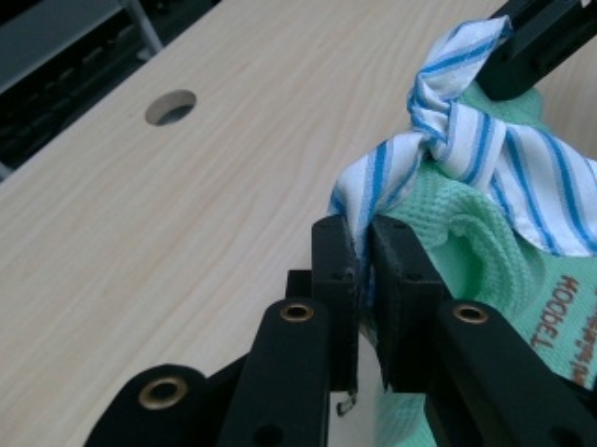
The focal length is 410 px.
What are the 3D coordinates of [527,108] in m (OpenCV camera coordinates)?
(0.095, -0.047, 0.161)

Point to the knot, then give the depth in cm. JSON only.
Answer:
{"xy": [435, 140], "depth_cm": 11.0}

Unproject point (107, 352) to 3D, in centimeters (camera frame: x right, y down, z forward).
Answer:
(-11.1, 7.6, 24.3)

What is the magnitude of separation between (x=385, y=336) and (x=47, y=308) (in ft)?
0.870

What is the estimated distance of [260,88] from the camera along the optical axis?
36.3 centimetres

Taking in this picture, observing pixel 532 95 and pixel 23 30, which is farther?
pixel 23 30

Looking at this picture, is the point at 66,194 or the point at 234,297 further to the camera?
the point at 66,194

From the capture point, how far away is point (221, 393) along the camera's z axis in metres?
0.061

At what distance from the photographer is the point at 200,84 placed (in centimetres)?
38.8

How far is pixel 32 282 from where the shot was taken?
28.9 cm

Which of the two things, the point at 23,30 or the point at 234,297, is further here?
the point at 23,30

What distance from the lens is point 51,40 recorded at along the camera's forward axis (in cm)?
146.1

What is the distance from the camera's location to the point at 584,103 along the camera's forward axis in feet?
0.894

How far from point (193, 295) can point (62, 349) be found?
0.084 m

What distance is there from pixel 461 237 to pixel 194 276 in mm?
185

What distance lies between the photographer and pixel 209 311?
242 millimetres

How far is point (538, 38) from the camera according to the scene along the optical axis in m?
0.141

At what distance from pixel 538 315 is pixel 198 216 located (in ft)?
0.716
